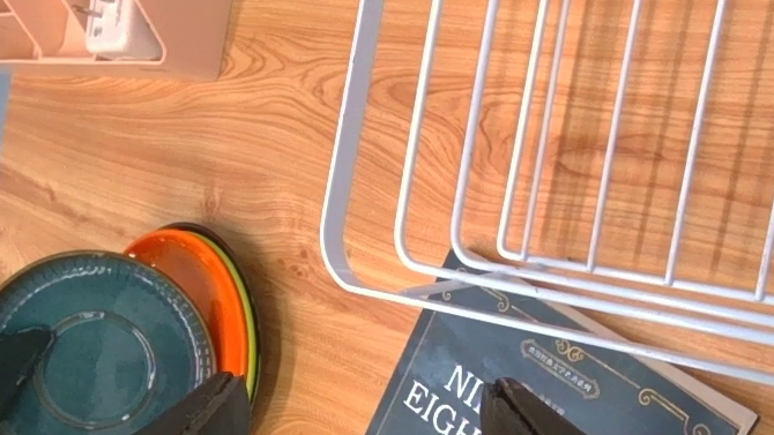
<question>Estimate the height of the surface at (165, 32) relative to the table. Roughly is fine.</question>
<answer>4 cm.</answer>
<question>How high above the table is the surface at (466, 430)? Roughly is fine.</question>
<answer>2 cm.</answer>
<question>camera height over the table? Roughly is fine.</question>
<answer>30 cm.</answer>
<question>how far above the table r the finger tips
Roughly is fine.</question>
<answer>19 cm.</answer>
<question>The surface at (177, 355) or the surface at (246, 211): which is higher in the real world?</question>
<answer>The surface at (177, 355).</answer>
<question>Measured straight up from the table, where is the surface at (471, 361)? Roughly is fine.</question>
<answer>2 cm.</answer>
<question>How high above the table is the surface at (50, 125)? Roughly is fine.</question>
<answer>0 cm.</answer>
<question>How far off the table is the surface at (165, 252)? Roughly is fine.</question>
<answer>3 cm.</answer>
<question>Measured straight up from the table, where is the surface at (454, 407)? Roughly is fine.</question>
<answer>2 cm.</answer>
